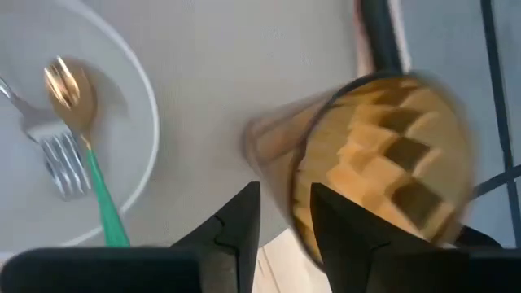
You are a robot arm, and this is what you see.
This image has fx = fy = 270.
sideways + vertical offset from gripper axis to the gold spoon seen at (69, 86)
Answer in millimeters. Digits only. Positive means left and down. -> [+155, -29]
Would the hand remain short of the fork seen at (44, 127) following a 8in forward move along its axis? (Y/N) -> N
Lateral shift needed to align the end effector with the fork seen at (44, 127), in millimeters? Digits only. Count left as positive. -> +171
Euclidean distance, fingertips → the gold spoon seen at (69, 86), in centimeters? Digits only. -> 19
